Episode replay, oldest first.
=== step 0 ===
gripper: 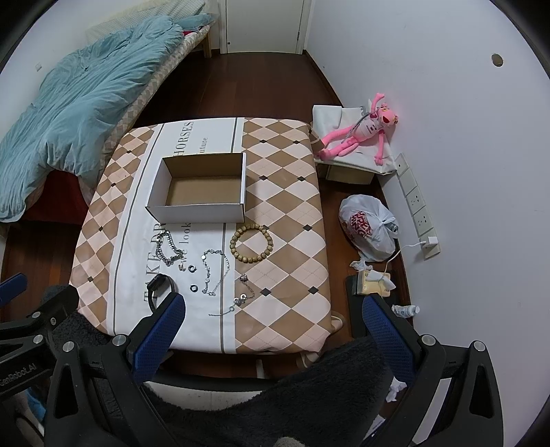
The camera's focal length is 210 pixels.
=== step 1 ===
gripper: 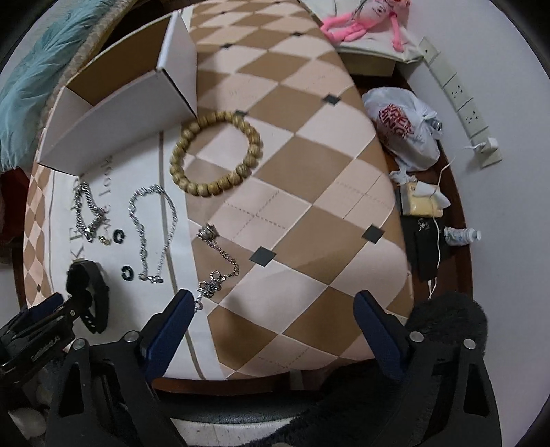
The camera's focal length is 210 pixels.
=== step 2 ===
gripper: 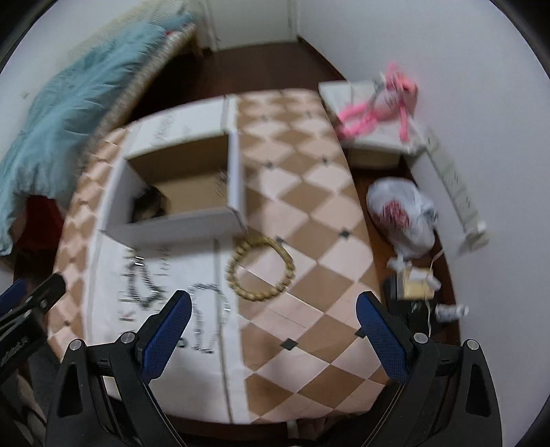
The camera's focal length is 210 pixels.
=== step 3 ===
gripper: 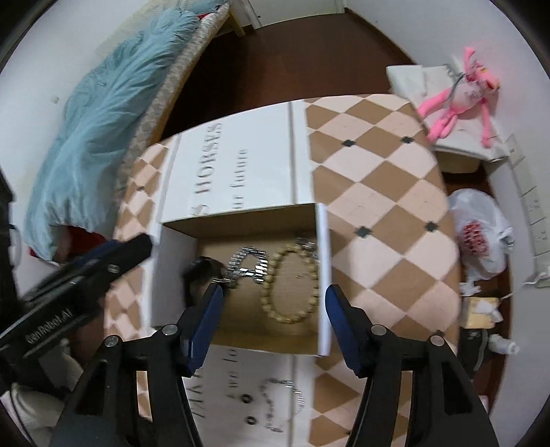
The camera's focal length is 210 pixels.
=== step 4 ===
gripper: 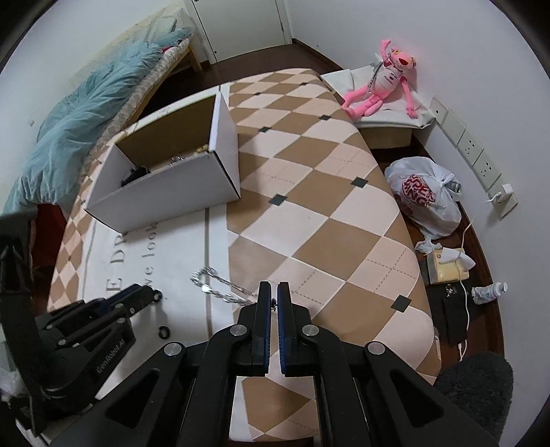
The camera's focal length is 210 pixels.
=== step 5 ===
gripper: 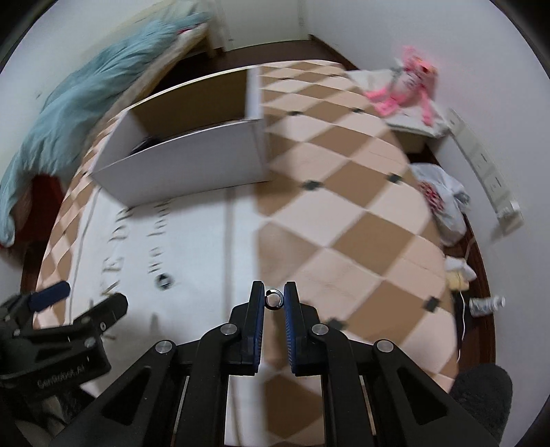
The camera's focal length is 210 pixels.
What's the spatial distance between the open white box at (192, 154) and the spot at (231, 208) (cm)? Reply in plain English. ~6.0 centimeters
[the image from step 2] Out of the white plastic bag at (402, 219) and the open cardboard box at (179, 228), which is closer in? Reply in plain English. The open cardboard box is closer to the camera.
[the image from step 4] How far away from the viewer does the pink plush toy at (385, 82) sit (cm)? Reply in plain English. It's 54.9 centimeters away.
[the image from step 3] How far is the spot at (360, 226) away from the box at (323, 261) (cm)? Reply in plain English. Around 9.2 centimeters, point to point.
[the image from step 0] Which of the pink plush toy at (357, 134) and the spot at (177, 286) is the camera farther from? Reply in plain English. The farther one is the pink plush toy at (357, 134).
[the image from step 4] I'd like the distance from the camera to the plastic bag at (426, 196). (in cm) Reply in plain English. 45.4 centimeters.
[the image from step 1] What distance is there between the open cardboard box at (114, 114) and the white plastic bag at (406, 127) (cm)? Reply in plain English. About 58.6 centimeters apart.
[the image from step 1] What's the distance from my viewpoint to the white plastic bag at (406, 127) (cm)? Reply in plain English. The depth is 41.6 centimeters.
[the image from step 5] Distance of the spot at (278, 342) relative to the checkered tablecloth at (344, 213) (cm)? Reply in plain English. Approximately 11.4 centimeters.
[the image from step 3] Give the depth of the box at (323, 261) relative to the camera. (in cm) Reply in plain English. About 15.1 centimeters.
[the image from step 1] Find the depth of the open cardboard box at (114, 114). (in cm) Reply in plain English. Its depth is about 11.4 centimeters.
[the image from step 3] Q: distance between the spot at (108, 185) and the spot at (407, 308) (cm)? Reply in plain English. Estimated: 59.3 centimeters.
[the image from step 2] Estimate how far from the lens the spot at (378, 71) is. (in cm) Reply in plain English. I'd say 68.6 centimeters.
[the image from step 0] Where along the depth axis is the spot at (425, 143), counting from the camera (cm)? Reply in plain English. It's 57.5 centimeters away.
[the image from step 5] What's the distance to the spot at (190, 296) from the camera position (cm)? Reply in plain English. It's 15.8 centimeters away.
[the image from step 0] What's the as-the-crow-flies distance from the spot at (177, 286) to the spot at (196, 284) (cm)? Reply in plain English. It comes to 3.7 centimeters.
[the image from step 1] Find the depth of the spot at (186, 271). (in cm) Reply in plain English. Its depth is about 15.5 centimeters.
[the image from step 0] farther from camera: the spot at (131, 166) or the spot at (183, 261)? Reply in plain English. I think the spot at (131, 166).
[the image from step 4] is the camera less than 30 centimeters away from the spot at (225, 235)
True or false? True
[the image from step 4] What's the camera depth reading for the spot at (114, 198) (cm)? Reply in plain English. The camera is 17.0 centimeters from the spot at (114, 198).
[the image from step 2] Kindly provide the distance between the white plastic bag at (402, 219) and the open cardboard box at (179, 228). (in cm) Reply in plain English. Close to 58.6 centimeters.
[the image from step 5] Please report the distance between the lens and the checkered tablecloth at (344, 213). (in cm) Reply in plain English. About 17.1 centimeters from the camera.
